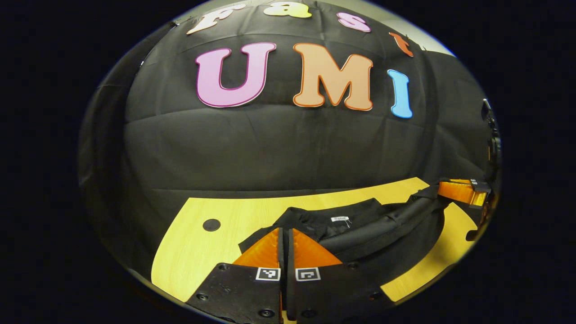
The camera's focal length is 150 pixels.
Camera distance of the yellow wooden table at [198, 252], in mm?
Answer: 206
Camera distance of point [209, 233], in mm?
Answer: 273
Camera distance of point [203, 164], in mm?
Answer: 434
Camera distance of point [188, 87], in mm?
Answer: 333
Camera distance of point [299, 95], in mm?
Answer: 400
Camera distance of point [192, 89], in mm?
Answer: 340
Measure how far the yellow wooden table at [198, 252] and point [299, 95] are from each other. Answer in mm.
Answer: 553
